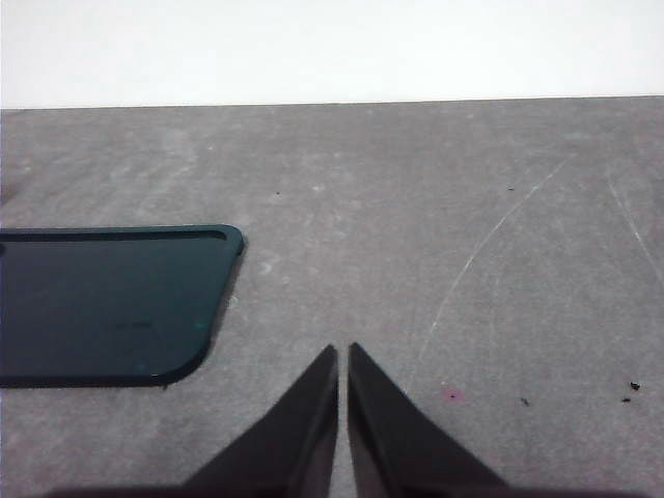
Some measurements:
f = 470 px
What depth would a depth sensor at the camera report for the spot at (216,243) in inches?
15.0 inches from the camera.

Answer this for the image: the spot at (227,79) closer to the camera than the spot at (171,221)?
No.

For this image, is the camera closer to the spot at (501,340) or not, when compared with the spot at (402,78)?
Yes.

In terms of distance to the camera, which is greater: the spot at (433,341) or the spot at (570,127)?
The spot at (570,127) is further.

